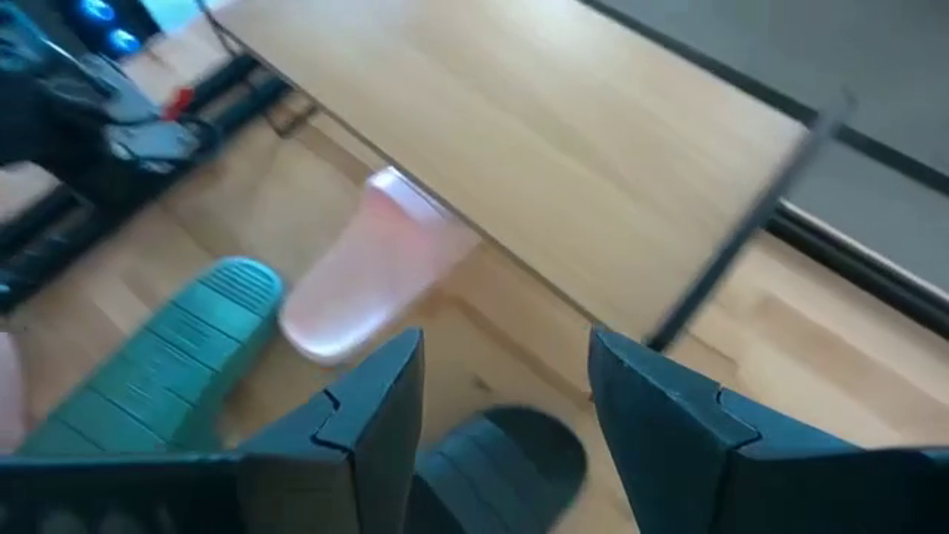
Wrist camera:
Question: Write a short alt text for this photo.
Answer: Gripper above slide sandals on a wooden surface

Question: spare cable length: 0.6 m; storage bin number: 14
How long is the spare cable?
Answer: The spare cable is 0.6 m long.

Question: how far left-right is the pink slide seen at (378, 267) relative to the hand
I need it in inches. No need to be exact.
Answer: 4 inches to the left, roughly.

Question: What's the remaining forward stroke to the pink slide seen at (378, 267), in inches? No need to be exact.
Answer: Approx. 12 inches.

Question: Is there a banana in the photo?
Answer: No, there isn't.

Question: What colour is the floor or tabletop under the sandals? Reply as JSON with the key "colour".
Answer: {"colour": "light brown"}

